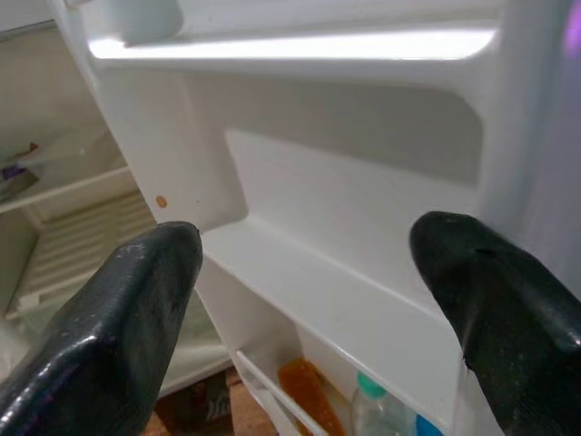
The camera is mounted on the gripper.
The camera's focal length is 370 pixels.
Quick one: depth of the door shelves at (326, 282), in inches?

12.1 inches

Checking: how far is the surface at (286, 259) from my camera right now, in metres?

0.344 metres

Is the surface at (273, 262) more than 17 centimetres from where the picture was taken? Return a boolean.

true

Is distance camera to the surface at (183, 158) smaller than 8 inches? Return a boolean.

false

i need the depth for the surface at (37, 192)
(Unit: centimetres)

53.8 centimetres

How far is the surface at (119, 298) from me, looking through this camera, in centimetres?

6.1 centimetres

